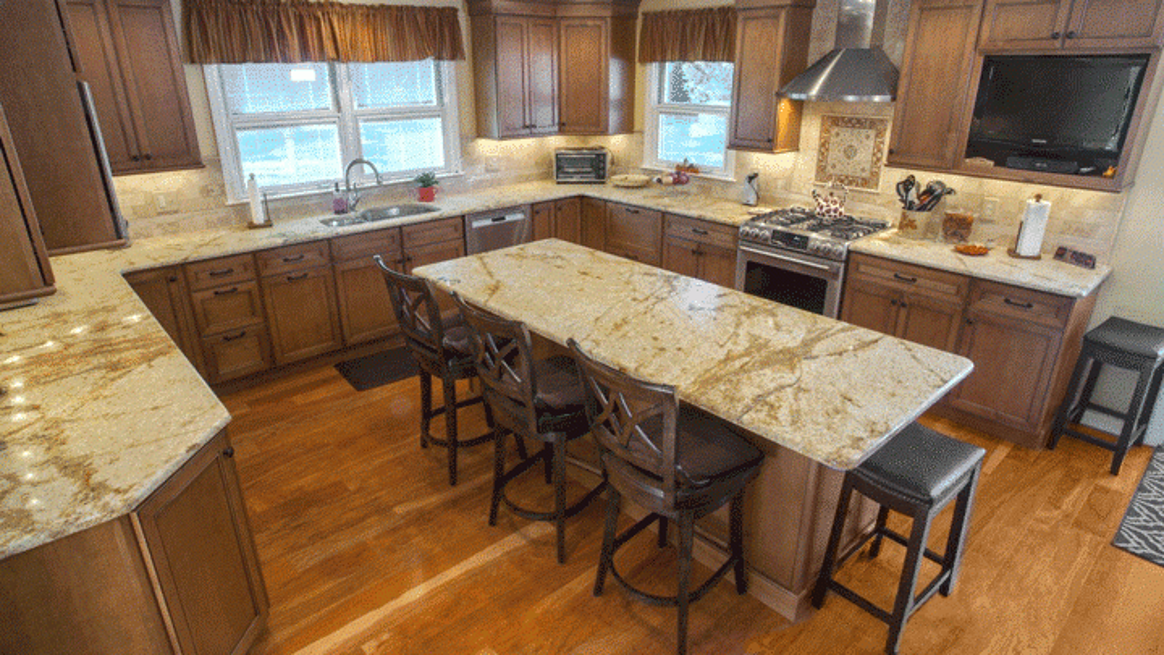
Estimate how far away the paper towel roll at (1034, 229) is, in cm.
361.9
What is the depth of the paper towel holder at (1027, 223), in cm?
370.5
